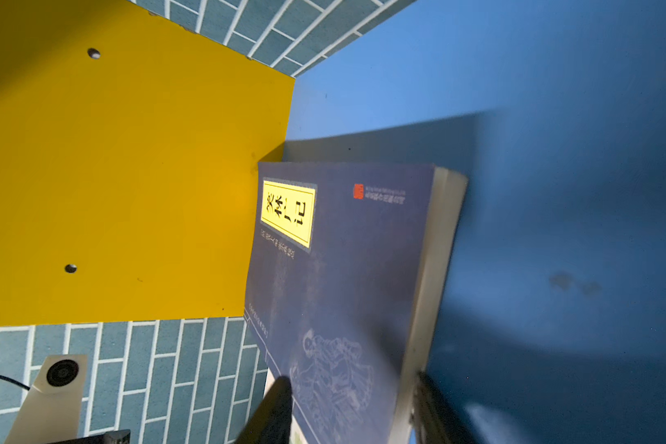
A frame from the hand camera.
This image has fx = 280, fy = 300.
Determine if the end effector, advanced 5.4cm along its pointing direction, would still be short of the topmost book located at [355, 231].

No

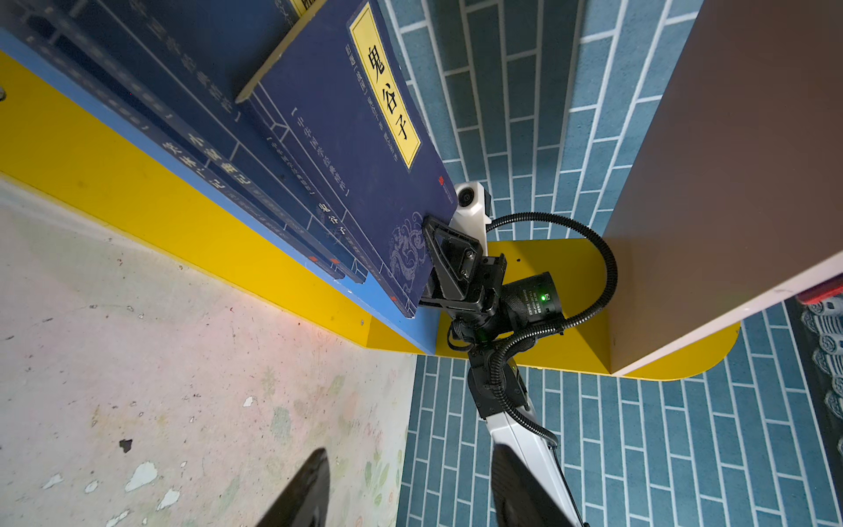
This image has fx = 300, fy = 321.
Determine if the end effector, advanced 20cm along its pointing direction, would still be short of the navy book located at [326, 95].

No

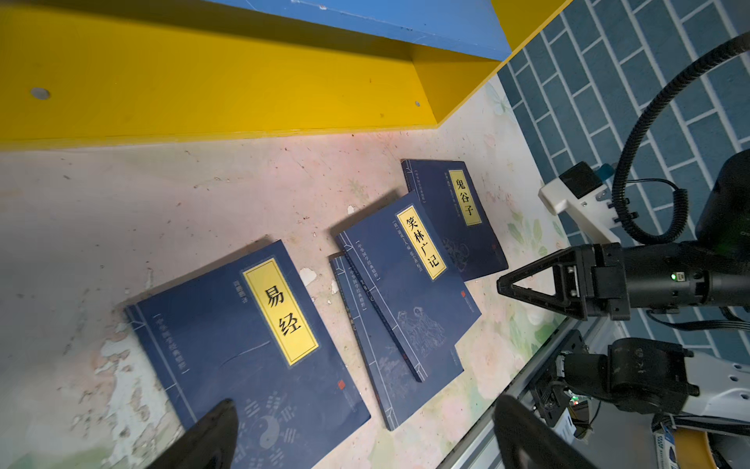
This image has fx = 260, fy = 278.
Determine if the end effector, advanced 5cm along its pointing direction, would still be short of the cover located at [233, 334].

Yes

